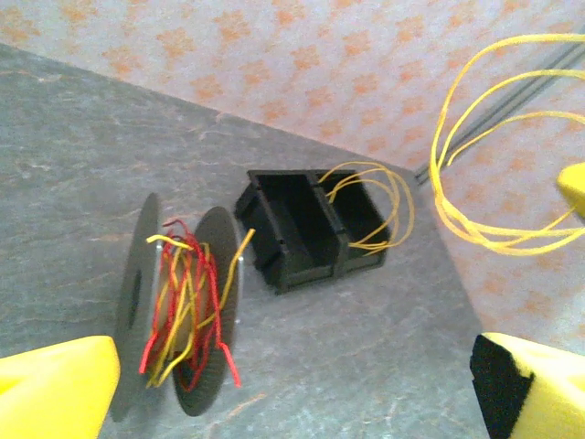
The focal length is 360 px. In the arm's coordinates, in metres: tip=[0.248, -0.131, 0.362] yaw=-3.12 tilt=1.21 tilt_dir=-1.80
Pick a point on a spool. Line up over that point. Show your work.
Spool: at (216, 229)
Going straight down, the gripper lands: below the image
Gap right in the image ~ 0.034 m
Gap up in the image ~ 0.182 m
Image right, in the arm's axes = (cos(yaw), sin(yaw)) = (cos(-3.12), sin(-3.12)) = (-1.000, -0.022)
Image up, in the arm's axes = (-sin(yaw), cos(yaw)) = (0.022, -1.000)
Move = gap right * image right + gap up * image up = 0.034 * (-1.000, -0.022) + 0.182 * (0.022, -1.000) = (-0.030, -0.183) m
New position = tip + move = (0.248, -0.131) + (-0.030, -0.183) = (0.218, -0.314) m
Length of the move = sqrt((-0.030)**2 + (-0.183)**2) = 0.185 m
Lined up already (within 0.02 m)? 0.185 >= 0.02, so no
